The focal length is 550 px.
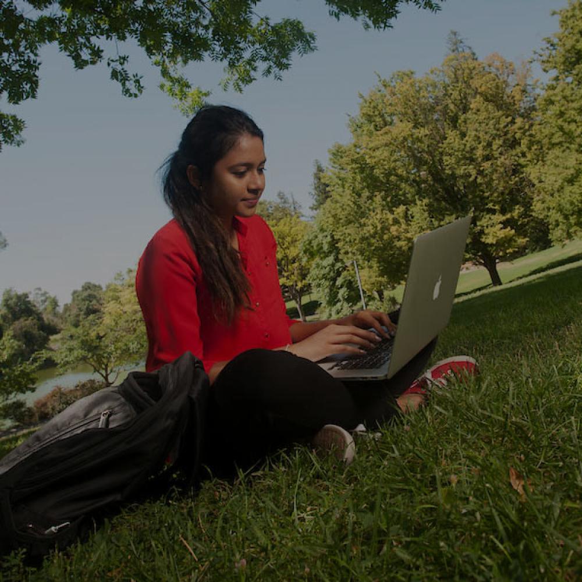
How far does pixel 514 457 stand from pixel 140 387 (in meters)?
1.32

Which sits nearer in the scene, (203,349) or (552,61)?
(203,349)

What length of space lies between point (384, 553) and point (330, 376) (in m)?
0.90

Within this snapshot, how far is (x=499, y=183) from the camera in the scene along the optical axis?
888 inches

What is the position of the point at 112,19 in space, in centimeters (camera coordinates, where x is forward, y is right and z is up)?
(752, -244, 372)

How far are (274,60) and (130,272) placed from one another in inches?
1124

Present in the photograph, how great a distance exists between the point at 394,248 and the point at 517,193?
5.75 metres

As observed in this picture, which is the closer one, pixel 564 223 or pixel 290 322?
pixel 290 322

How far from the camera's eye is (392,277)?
24719 mm

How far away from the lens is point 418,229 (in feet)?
75.7

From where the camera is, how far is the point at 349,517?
143cm

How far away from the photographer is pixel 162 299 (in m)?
2.38

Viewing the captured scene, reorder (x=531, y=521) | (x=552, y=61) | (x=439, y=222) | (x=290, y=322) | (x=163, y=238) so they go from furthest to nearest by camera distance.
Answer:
(x=439, y=222) > (x=552, y=61) > (x=290, y=322) > (x=163, y=238) > (x=531, y=521)

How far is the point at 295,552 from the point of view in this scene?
1372 millimetres

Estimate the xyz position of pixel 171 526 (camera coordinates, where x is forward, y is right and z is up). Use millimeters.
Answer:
(1843, -399, -790)

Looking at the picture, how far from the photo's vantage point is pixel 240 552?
146 cm

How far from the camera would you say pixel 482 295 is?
17797mm

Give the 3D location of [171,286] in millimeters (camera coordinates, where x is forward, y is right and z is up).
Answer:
(2398, -522, 19)

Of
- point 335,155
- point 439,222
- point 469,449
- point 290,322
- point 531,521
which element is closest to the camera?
point 531,521

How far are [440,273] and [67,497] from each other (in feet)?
5.57

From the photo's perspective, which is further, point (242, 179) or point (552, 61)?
point (552, 61)

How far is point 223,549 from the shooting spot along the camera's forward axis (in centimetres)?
147

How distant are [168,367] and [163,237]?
2.19ft
